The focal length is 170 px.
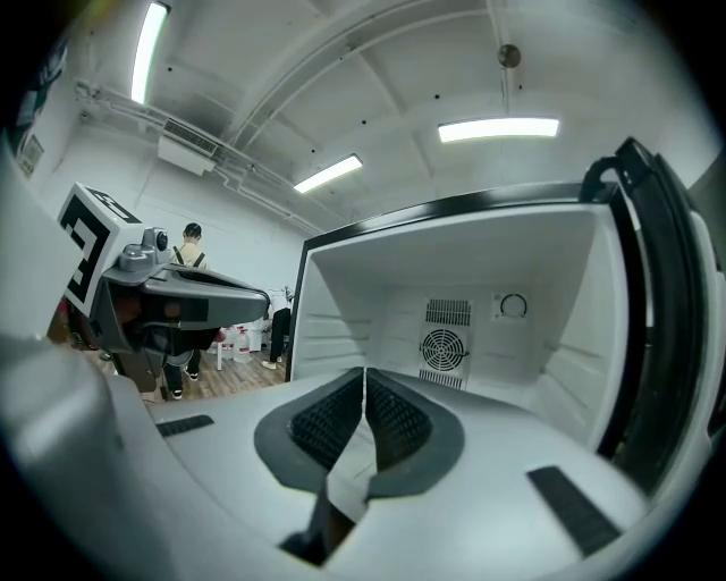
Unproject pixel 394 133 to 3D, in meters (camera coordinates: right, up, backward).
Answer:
(0.451, 2.296, -2.051)

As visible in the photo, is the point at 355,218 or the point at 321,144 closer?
the point at 321,144

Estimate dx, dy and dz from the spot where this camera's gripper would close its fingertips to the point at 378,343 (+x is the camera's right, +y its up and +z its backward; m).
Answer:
(0.041, -0.085, -0.292)

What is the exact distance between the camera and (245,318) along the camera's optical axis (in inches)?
4.96

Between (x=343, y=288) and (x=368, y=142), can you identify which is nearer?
(x=343, y=288)

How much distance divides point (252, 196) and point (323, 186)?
1.570 meters

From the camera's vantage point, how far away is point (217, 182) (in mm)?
2330

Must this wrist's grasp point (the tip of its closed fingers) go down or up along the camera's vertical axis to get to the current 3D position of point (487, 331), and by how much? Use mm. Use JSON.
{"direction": "down", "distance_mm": 29}

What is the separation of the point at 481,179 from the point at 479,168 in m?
0.305

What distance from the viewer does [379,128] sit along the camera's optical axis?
6.570 ft

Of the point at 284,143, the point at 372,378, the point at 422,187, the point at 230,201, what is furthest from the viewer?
the point at 422,187

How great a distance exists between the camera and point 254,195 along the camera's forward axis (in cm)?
257.0

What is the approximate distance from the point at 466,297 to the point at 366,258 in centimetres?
20.5

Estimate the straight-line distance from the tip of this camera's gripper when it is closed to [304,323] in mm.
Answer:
199

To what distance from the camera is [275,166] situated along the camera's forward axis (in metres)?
2.701

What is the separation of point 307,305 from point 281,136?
3.349 metres

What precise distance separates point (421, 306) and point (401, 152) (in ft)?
10.226

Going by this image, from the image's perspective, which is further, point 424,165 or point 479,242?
point 424,165

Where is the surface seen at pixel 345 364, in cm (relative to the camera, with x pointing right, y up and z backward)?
(-4.1, -17.1, -34.8)

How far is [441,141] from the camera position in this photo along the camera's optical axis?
132.5 centimetres

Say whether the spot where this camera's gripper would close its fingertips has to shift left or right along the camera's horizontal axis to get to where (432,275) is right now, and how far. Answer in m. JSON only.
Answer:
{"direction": "right", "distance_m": 0.124}

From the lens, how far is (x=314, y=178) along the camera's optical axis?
2.149m

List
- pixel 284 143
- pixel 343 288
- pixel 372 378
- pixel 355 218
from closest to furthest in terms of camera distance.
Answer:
pixel 372 378, pixel 343 288, pixel 284 143, pixel 355 218

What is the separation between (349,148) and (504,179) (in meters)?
2.882

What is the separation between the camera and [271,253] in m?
3.377

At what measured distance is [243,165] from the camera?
2158mm

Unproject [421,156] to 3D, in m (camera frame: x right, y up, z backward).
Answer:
(0.969, 2.201, -2.414)
